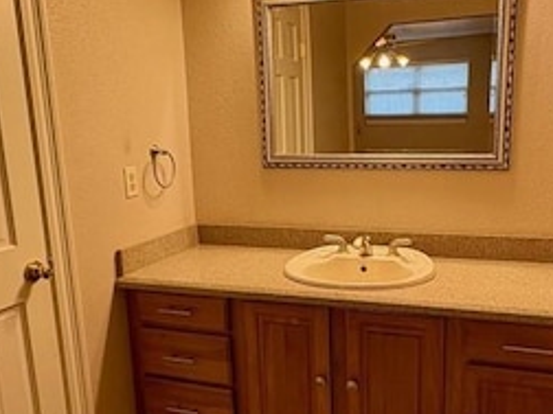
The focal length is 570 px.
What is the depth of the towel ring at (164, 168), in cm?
227.5
